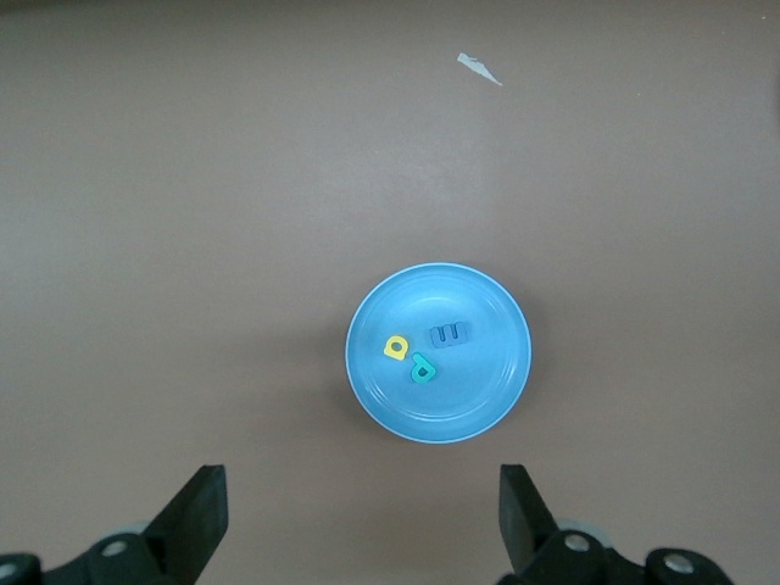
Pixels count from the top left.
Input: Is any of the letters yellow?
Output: Yes, one of the letters is yellow.
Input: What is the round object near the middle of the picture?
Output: A blue plate
Input: how far from the blue plate at 499,378 are the gripper tips right now
I need it in centimetres.
Output: 37.4 cm.
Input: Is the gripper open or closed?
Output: The gripper is open.
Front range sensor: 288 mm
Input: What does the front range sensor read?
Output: 288 mm
